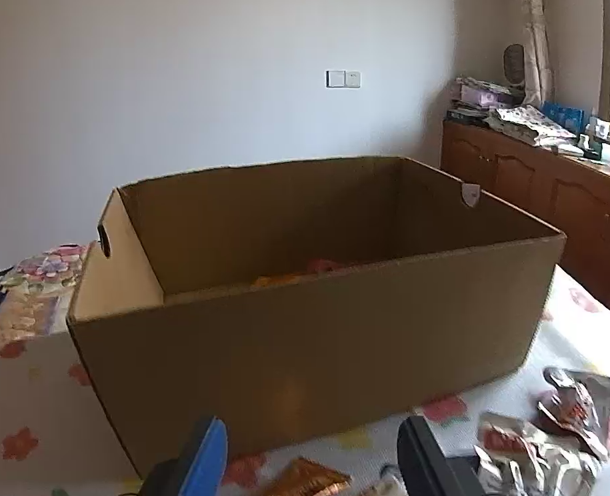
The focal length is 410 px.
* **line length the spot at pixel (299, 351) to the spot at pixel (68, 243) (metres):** 1.97
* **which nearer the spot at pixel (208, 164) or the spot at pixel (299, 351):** spot at pixel (299, 351)
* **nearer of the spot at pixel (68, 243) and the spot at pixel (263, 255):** spot at pixel (263, 255)
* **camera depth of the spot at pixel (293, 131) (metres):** 1.91
